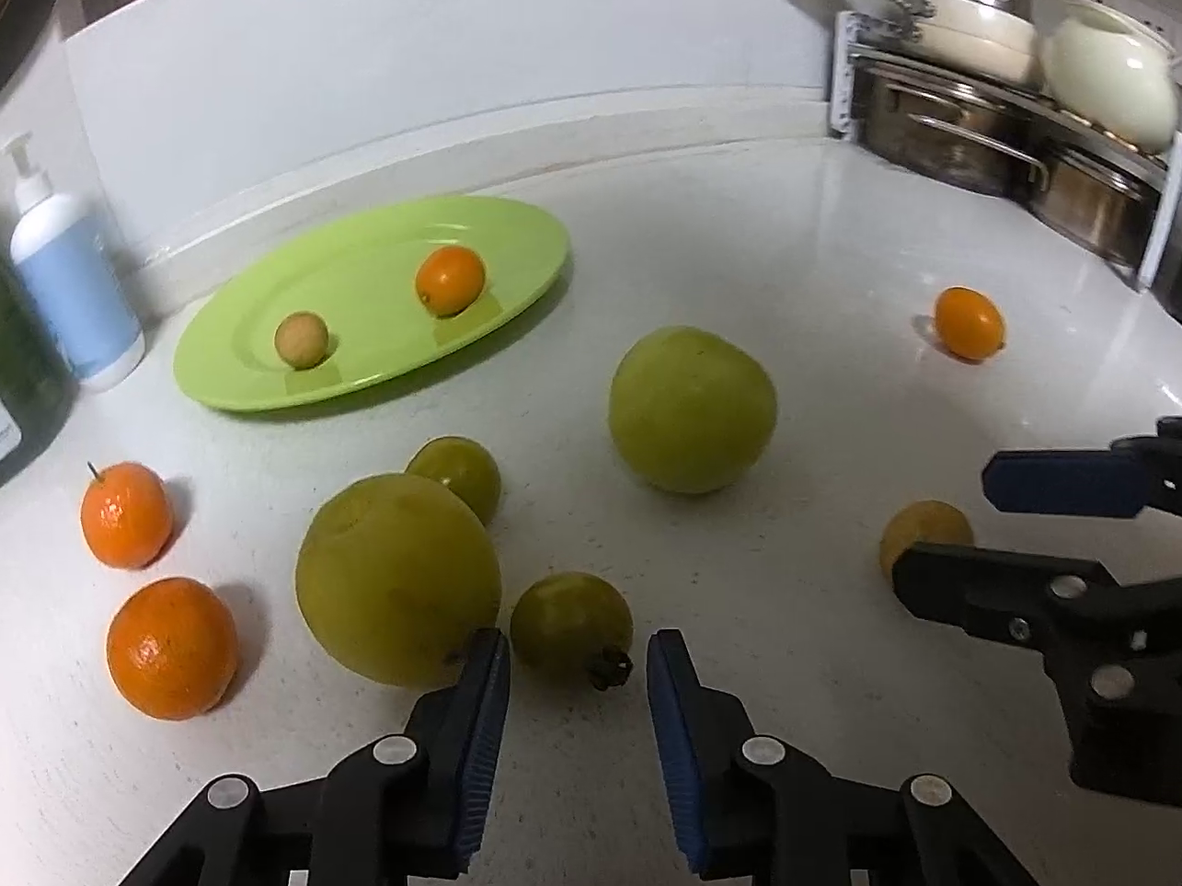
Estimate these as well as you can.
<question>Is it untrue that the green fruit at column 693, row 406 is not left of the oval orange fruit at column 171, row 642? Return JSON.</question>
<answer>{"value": "no"}</answer>
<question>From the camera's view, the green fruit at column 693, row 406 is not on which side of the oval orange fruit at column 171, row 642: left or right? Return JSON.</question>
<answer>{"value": "left"}</answer>
